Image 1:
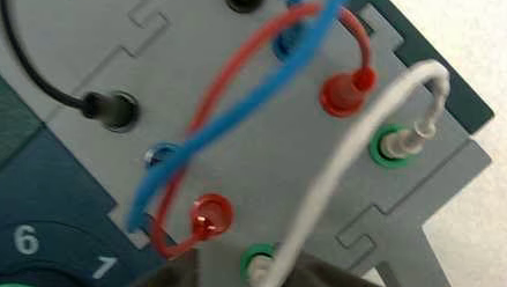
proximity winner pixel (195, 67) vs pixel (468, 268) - pixel (195, 67)
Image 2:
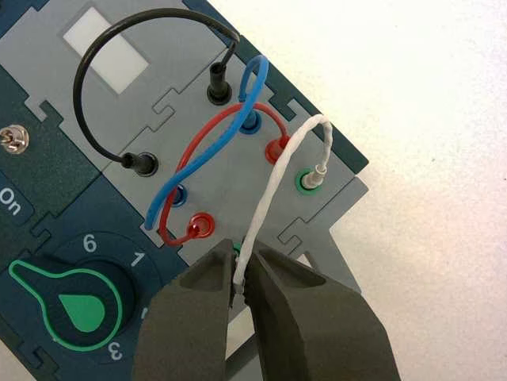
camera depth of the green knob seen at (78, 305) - 0.161 m
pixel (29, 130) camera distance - 0.181 m
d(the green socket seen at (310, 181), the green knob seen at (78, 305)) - 0.135 m
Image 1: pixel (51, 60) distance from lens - 0.163 m
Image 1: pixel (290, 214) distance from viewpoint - 0.163 m
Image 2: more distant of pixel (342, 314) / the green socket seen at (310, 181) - the green socket seen at (310, 181)
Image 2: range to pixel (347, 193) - 0.187 m
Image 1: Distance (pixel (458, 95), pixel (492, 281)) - 0.131 m
